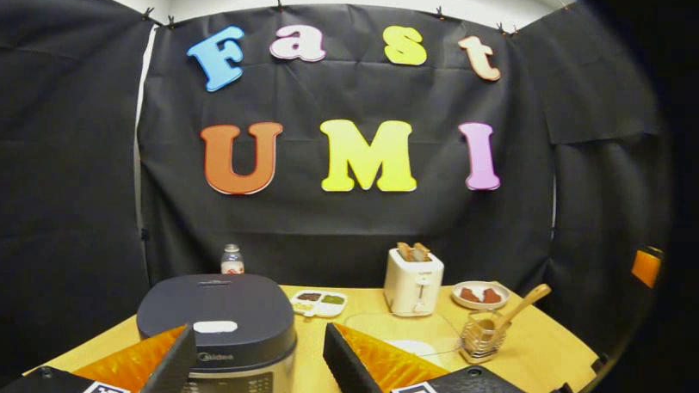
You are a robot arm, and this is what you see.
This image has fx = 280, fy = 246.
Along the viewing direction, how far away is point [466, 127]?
About 975 mm

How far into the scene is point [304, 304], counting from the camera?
About 685 mm

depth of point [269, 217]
About 920 mm

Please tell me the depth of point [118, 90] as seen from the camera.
About 715 mm

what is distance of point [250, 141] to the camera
About 932 mm

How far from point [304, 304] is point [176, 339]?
About 635 mm

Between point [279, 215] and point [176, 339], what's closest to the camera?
Point [176, 339]

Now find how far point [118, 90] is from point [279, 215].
About 870 mm

